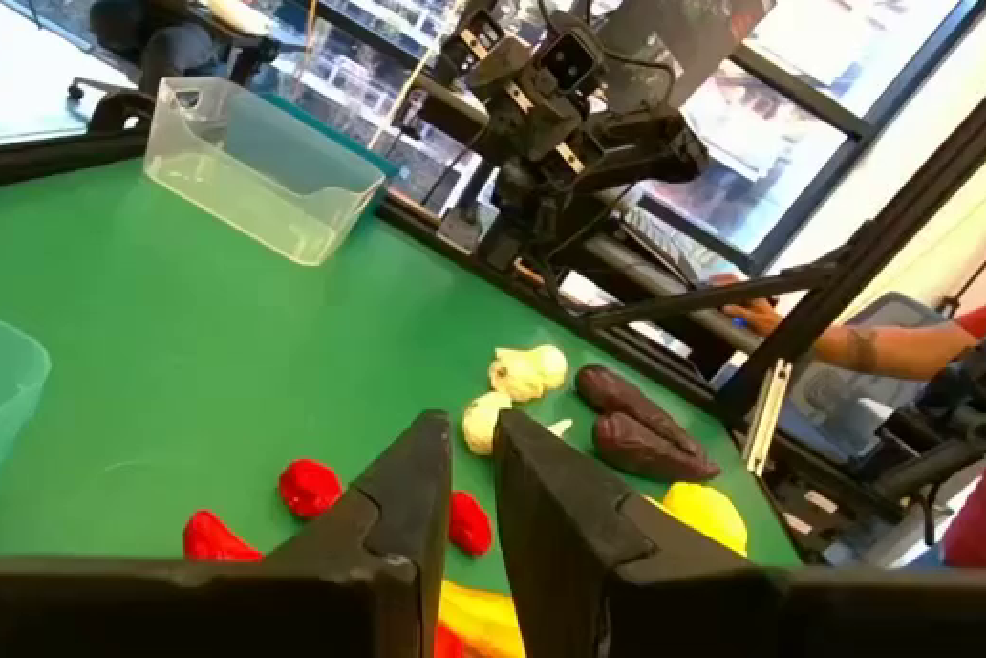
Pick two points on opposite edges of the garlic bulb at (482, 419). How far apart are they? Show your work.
True span ≈ 4.6 cm
Edges: (470, 449), (494, 393)
Apparent span = √((494 − 470)² + (449 − 393)²) = 61 px
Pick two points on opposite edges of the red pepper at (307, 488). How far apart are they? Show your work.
True span ≈ 2.6 cm
Edges: (289, 507), (328, 468)
Apparent span = √((328 − 289)² + (507 − 468)²) = 55 px
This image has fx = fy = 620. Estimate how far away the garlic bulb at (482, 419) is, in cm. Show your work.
Distance from the camera = focal length × true span ÷ apparent span = 620 × 4.6 ÷ 61 = 46.8 cm
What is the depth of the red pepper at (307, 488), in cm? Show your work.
Distance from the camera = focal length × true span ÷ apparent span = 620 × 2.6 ÷ 55 = 29.3 cm
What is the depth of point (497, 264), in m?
0.794
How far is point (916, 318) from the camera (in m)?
2.423
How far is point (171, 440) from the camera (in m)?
0.305
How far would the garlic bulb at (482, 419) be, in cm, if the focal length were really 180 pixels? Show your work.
Distance from the camera = focal length × true span ÷ apparent span = 180 × 4.6 ÷ 61 = 13.6 cm
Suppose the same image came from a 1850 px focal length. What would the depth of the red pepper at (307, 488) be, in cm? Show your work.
Distance from the camera = focal length × true span ÷ apparent span = 1850 × 2.6 ÷ 55 = 87.5 cm
